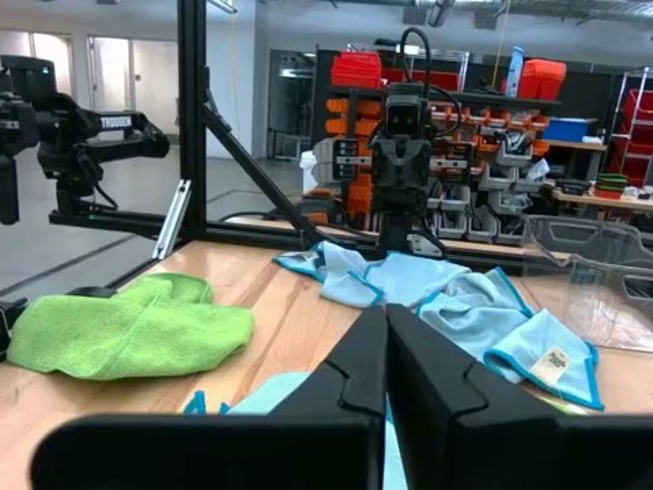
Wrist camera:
By my estimate, point (99, 172) is 2.7 feet from the camera.
The z-distance from the camera to point (357, 370) is 0.2 feet.
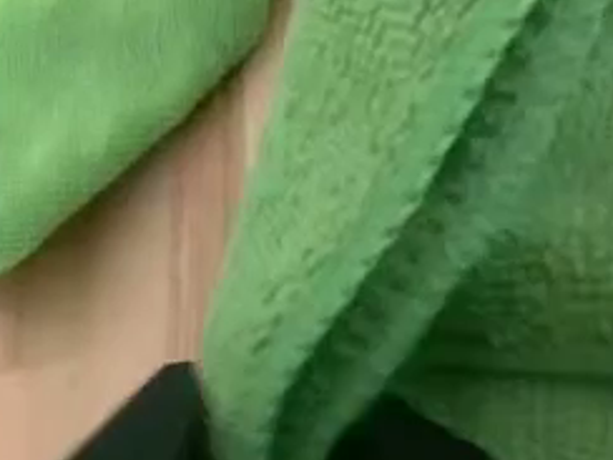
By my estimate, point (337, 242) is 0.3 feet from the camera.
The z-distance from the camera to point (54, 270) is 0.7 feet.
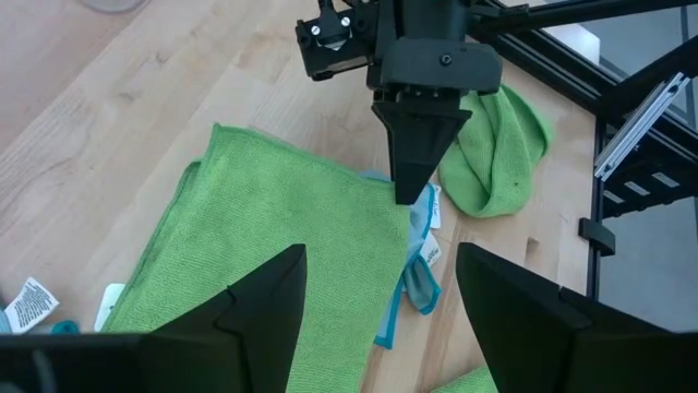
By my estimate, point (661, 79) is 1.5 feet from the camera.
The z-distance from the camera to point (373, 147) is 1.2 feet.
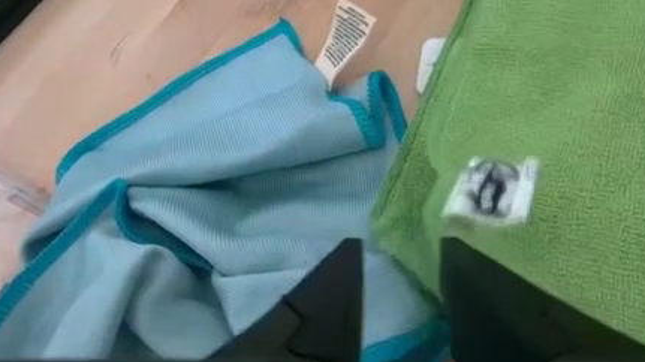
By my estimate, point (56, 249) is 0.6 feet from the camera.
The z-distance from the camera to point (109, 148) is 0.8 feet.
